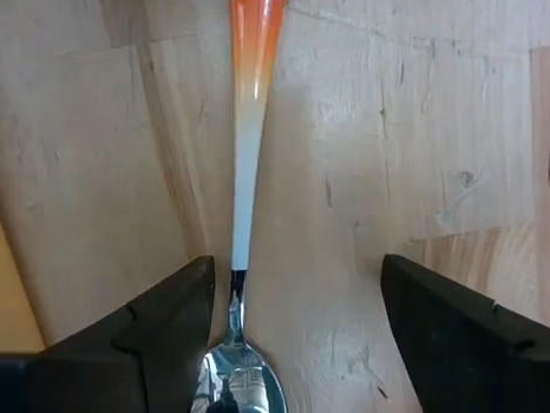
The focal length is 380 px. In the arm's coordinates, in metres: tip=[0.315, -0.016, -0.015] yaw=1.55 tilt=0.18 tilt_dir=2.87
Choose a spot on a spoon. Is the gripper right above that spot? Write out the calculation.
Spoon: pixel (242, 190)
Where the gripper would land: (300, 270)
Offset right in the image ≈ -0.015 m
Offset up in the image ≈ 0.024 m
Image right, in the arm's axes = (cos(yaw), sin(yaw)) = (cos(1.55), sin(1.55)) = (0.021, 1.000)
Image up, in the arm's axes = (-sin(yaw), cos(yaw)) = (-1.000, 0.021)
Move = offset right × image right + offset up × image up = -0.015 × (0.021, 1.000) + 0.024 × (-1.000, 0.021) = (-0.024, -0.014) m
Target = tip + move = (0.315, -0.016) + (-0.024, -0.014) = (0.291, -0.030) m
Length of the move = √((-0.024)² + (-0.014)²) = 0.028 m
Lined up (within 0.02 m)? 0.028 ≥ 0.02, so no
